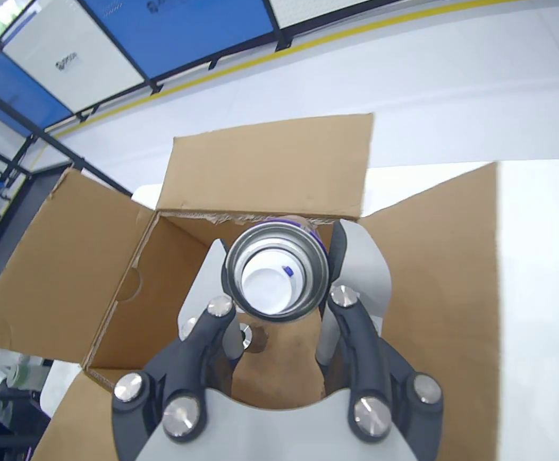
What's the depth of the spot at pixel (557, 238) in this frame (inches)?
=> About 12 inches.
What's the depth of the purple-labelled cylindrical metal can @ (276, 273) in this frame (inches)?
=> About 3 inches.
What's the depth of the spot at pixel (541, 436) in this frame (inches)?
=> About 9 inches.
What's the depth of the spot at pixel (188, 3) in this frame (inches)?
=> About 75 inches.
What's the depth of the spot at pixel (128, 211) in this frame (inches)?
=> About 15 inches.
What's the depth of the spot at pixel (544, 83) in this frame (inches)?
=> About 43 inches.
